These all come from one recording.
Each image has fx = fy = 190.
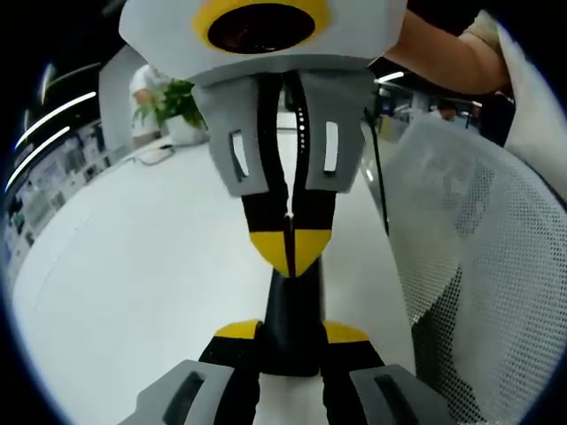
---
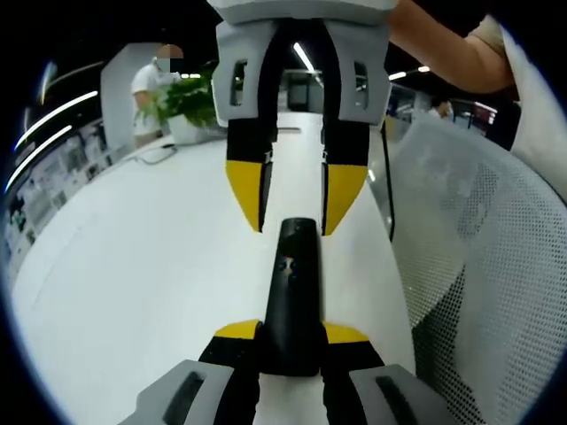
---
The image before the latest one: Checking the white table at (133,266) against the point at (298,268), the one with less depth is the point at (298,268).
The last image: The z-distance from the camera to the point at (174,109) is 17.5 in.
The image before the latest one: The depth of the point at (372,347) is 2.7 in.
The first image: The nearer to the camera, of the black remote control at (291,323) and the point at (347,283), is the black remote control at (291,323).
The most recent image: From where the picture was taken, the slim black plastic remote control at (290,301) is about 5.1 in away.
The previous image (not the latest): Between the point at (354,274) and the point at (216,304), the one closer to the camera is the point at (216,304).
